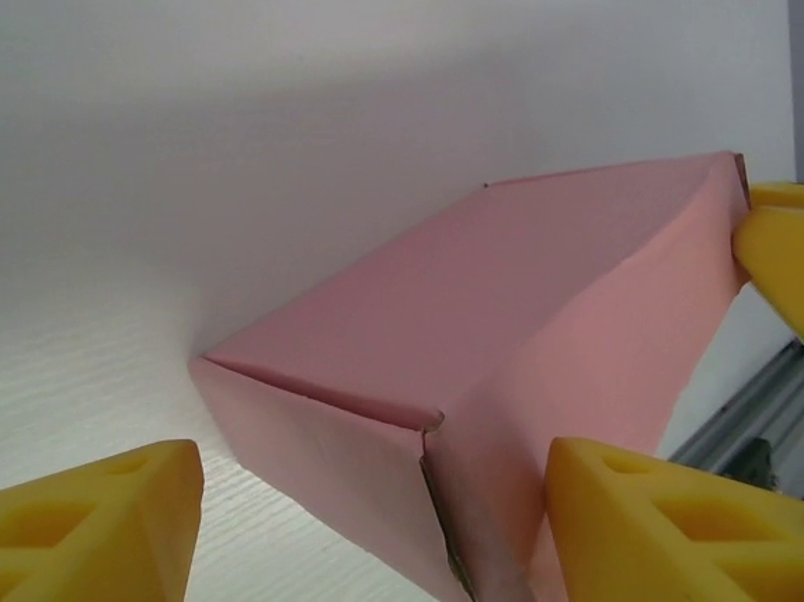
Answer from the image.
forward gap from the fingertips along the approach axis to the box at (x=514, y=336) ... 20 mm.
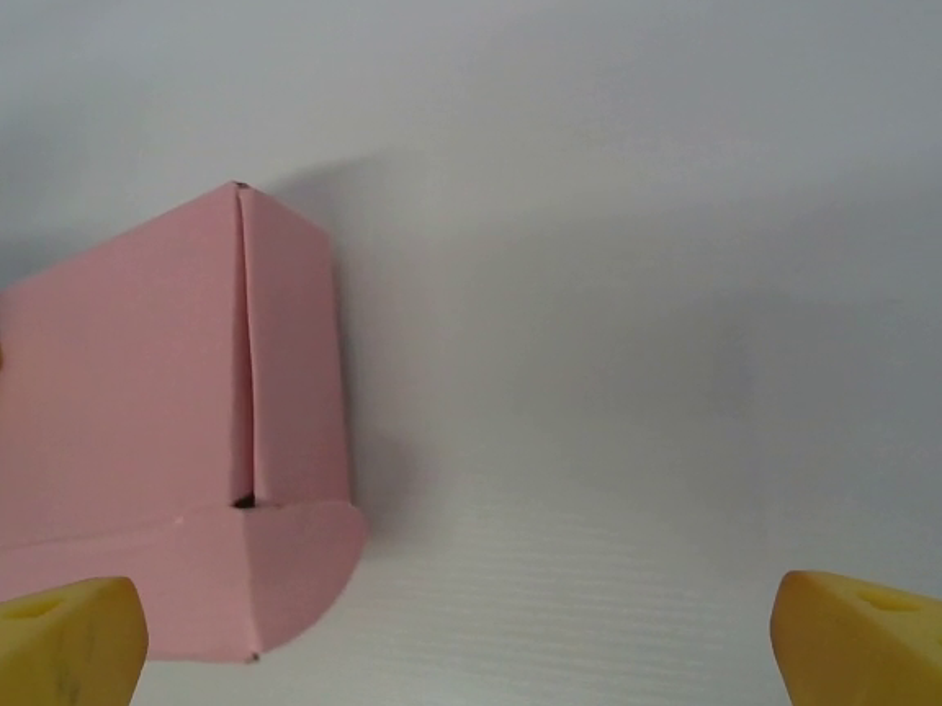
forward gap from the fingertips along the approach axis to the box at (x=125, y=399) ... 89 mm.
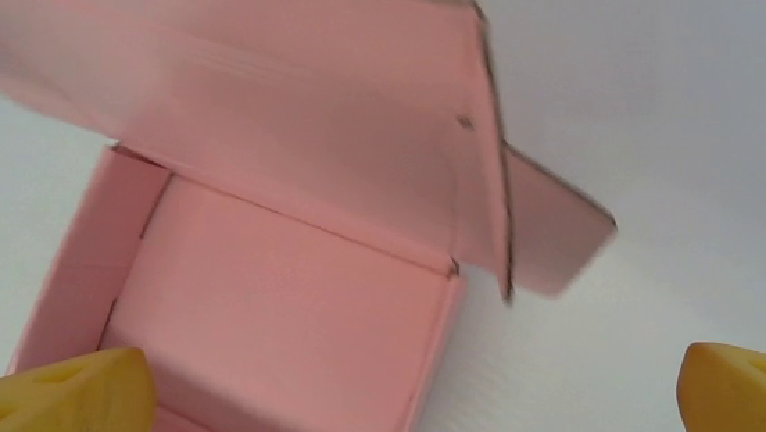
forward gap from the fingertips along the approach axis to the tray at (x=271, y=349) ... 107 mm.
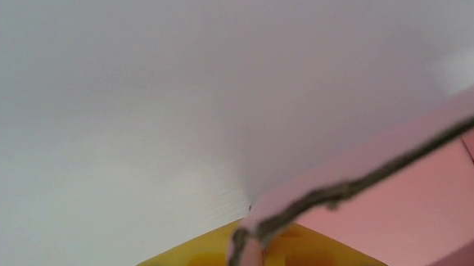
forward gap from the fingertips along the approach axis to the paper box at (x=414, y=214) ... 87 mm.
